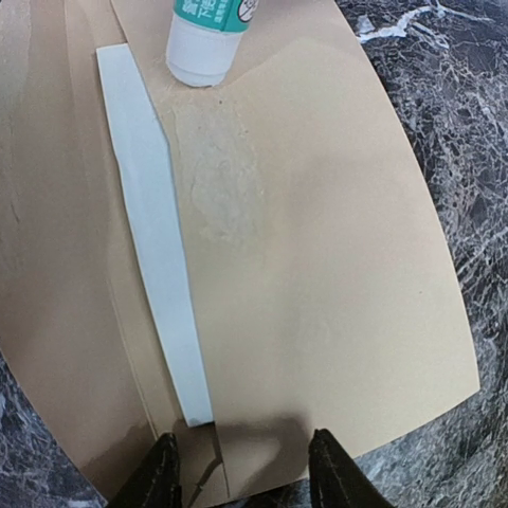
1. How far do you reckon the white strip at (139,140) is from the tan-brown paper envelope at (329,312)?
Somewhere around 79 mm.
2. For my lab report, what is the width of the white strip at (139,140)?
I'd estimate 13 mm.
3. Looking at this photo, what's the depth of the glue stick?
The depth is 82 mm.
